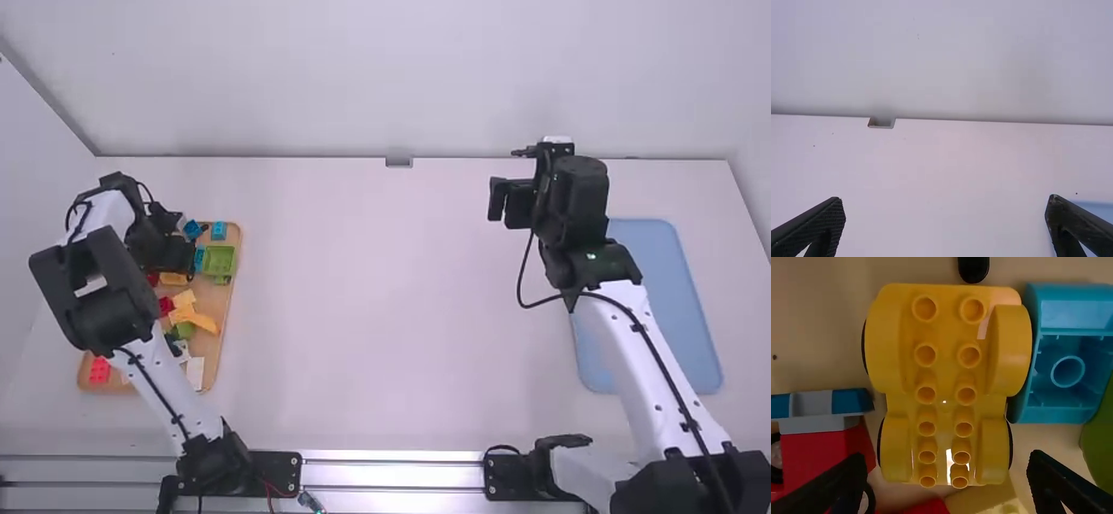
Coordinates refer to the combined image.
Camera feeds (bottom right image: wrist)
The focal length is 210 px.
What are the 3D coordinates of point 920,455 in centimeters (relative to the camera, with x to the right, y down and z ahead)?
(-1.2, 3.1, 9.5)

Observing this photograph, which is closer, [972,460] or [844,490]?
[844,490]

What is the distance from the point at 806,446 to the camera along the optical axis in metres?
0.098

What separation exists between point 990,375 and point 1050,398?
32mm

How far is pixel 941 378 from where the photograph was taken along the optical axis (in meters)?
0.085

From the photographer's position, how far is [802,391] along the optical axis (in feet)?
0.370

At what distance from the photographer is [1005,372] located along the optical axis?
77 millimetres

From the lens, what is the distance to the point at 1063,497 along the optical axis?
0.068 m

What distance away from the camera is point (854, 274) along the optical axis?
0.088 m

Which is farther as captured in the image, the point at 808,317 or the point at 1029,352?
the point at 808,317

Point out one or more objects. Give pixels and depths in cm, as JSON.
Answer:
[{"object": "blue block", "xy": [1063, 412], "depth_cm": 9.3}]

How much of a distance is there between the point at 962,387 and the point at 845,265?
71 mm

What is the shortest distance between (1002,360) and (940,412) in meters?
0.035

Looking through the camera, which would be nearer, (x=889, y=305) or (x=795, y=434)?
(x=889, y=305)

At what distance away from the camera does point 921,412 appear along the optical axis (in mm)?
90

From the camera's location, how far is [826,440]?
0.098 m

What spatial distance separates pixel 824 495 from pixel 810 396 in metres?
0.055

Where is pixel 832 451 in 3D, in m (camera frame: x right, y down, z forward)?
(-0.054, 0.030, 0.098)
